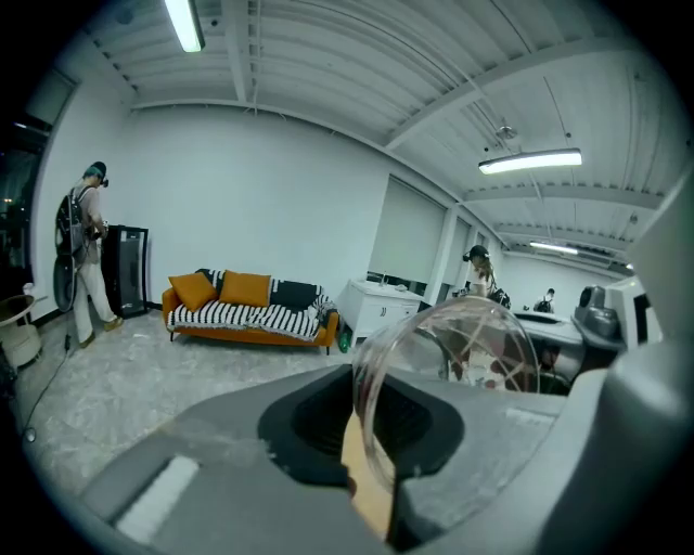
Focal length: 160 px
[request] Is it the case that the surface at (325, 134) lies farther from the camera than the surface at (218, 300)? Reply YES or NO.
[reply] YES
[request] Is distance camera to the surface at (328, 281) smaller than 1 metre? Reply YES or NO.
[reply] NO
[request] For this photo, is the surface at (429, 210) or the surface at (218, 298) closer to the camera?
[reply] surface at (218, 298)
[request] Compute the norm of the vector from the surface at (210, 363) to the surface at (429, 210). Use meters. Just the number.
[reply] 3.64
